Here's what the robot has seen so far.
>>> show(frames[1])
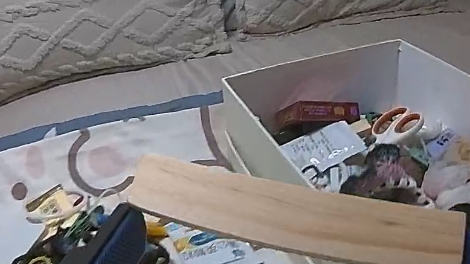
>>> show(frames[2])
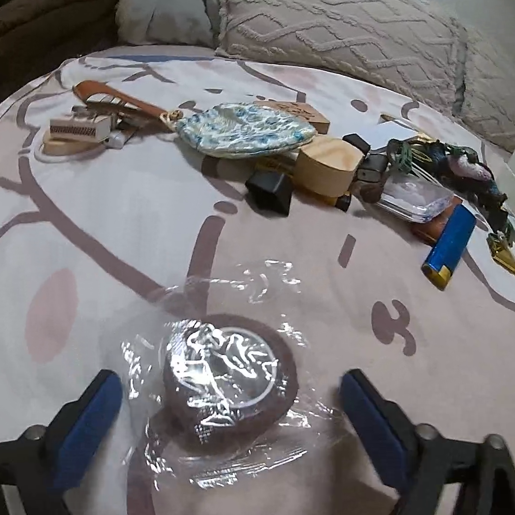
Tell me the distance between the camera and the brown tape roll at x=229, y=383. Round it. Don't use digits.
ten centimetres

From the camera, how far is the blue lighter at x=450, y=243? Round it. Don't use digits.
sixteen centimetres

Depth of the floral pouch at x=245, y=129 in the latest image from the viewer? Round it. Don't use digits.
twenty centimetres

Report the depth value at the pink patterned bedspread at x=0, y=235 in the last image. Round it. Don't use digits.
fourteen centimetres

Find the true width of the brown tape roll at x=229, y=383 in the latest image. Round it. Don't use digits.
five centimetres

